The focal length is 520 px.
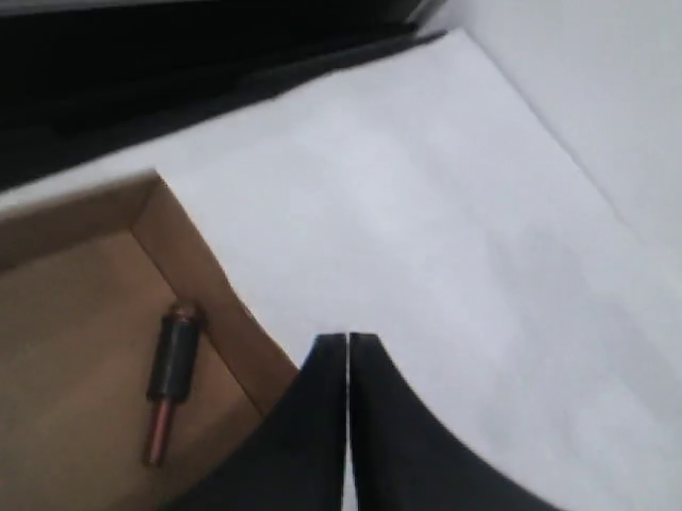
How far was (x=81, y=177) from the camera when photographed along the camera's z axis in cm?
27.6

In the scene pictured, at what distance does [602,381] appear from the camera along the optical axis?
0.47m

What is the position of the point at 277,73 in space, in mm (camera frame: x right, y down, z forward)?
(-51, -126, 419)

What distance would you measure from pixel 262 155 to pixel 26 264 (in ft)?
0.56

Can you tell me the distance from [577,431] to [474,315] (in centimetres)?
11.9

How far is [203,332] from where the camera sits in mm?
261

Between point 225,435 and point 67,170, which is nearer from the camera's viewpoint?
point 225,435

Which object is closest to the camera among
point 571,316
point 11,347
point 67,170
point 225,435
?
point 11,347

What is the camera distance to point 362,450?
0.297 ft

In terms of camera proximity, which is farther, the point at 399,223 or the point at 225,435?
the point at 399,223

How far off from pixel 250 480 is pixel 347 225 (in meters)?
0.32

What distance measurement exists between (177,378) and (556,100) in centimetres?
56.6

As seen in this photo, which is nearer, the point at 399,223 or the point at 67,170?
the point at 67,170

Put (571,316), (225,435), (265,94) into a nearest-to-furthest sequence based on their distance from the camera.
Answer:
(225,435) → (265,94) → (571,316)

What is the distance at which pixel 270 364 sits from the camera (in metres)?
0.24

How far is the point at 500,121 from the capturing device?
648 millimetres

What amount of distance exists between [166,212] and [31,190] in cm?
8.0

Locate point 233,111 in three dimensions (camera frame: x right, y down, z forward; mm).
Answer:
(-77, -87, 378)

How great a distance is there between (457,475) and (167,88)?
319 millimetres

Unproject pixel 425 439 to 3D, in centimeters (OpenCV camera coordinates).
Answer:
(1.2, 2.9, 7.5)

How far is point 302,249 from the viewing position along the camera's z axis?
0.34 metres

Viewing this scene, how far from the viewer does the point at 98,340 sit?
23.6 cm

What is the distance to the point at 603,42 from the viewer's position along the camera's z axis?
1.908ft
